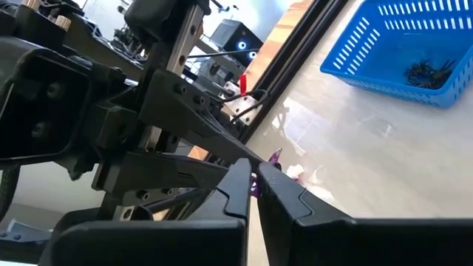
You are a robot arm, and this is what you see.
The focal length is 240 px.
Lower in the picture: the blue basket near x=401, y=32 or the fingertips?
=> the fingertips
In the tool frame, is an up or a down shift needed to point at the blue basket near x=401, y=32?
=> up
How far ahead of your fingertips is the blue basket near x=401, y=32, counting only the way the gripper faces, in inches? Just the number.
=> 9.6
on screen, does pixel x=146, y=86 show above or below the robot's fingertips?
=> above
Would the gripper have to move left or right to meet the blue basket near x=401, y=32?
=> right
